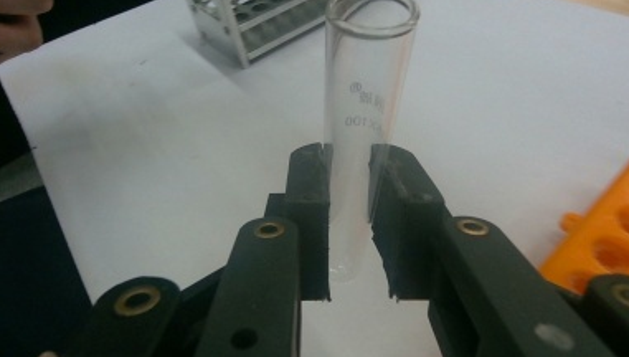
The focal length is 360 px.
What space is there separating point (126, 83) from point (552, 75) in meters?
0.402

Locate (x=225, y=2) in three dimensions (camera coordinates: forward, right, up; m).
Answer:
(0.317, -0.078, 0.155)

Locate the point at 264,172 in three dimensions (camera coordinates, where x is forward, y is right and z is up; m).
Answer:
(0.267, -0.036, 0.004)

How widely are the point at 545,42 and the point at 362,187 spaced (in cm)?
33.6

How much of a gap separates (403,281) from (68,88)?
1.402 feet

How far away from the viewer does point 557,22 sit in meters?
0.342

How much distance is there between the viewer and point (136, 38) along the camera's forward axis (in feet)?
1.428

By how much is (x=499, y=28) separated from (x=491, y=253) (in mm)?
358

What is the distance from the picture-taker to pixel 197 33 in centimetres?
42.2

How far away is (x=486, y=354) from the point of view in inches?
2.18

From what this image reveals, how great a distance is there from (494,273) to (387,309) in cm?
14.1

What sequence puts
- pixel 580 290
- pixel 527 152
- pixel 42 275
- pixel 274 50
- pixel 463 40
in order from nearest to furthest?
pixel 580 290, pixel 527 152, pixel 42 275, pixel 463 40, pixel 274 50

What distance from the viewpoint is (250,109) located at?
1.043 feet

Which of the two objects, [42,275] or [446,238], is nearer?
[446,238]

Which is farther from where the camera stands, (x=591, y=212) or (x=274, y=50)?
(x=274, y=50)

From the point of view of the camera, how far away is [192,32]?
0.426 meters

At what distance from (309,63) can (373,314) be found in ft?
0.816

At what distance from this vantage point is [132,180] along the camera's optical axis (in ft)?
0.921

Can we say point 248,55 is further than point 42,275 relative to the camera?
Yes

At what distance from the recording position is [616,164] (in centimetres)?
23.0

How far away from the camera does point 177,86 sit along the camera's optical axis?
356 mm

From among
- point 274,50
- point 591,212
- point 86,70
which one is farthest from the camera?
point 86,70

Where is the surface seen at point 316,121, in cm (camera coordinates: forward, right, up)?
(29.6, 0.2, 4.7)
